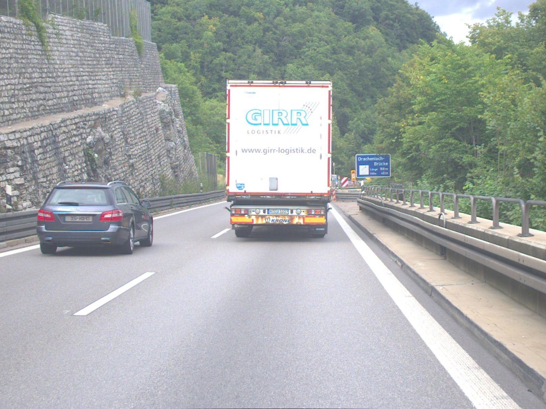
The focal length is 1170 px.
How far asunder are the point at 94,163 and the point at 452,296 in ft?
91.8

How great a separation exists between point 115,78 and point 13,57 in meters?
18.6

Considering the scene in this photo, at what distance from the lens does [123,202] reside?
2242cm

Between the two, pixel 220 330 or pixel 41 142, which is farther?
pixel 41 142

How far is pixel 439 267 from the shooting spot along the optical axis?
18195 mm

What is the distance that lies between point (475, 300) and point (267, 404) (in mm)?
5958

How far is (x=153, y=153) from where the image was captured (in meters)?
55.9

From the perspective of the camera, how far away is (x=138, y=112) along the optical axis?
177ft

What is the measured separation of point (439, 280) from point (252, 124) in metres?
12.0

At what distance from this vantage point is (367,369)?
30.9ft

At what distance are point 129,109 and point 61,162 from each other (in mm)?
16087

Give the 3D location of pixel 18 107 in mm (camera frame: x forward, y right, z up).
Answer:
(34764, -7556, 2864)

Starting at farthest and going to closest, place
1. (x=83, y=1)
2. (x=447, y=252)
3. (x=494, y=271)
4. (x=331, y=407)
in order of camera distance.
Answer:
(x=83, y=1) > (x=447, y=252) > (x=494, y=271) > (x=331, y=407)

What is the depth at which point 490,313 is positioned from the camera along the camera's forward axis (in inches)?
479

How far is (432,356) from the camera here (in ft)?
33.4

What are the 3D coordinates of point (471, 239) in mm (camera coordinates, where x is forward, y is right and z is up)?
(16004, 2713, -469)

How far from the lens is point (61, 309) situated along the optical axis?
1355cm

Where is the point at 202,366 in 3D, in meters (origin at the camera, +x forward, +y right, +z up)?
(9.56, -0.57, -1.31)

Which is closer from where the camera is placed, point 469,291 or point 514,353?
point 514,353

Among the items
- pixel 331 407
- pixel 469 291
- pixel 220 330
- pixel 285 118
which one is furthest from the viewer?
pixel 285 118

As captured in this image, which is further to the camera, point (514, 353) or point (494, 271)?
point (494, 271)

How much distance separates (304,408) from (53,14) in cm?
3780

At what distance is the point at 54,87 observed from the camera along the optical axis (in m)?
40.0
